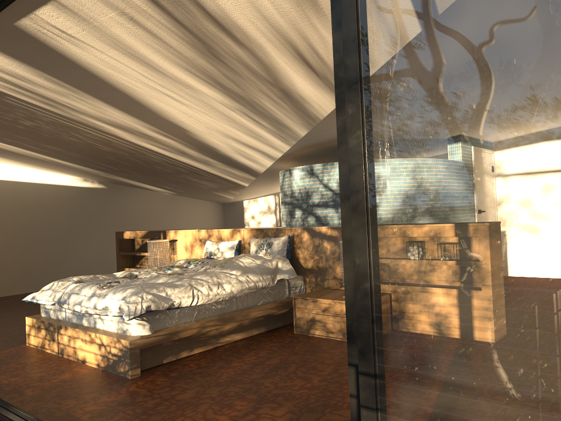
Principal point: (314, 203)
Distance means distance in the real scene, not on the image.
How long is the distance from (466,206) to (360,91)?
417mm

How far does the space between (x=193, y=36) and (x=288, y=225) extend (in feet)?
11.8

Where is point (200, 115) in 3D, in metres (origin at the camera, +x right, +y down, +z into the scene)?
(-1.16, -0.90, 4.94)

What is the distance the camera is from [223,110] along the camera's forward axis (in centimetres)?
475

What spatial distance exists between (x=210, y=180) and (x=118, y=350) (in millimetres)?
5252

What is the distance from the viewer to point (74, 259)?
878cm

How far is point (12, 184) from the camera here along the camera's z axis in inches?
317

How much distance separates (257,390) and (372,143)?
2.35 meters

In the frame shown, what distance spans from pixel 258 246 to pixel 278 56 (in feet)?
7.78

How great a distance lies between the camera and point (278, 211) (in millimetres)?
10524

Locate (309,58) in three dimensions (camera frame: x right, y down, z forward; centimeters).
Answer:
(-3, -105, 351)

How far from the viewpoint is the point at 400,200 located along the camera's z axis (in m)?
1.22

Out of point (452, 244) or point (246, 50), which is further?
point (246, 50)

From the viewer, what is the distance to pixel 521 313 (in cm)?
105

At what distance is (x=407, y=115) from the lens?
1.21 meters

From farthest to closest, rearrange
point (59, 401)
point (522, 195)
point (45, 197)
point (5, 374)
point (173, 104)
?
1. point (45, 197)
2. point (173, 104)
3. point (5, 374)
4. point (59, 401)
5. point (522, 195)

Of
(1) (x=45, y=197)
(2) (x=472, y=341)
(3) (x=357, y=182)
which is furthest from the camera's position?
(1) (x=45, y=197)

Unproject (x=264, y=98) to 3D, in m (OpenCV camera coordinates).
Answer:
(-0.45, -0.95, 4.37)

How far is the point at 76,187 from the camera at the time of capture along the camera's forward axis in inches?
349

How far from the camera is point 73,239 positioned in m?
8.78

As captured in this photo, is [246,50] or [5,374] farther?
[5,374]

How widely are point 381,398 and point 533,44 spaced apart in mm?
927
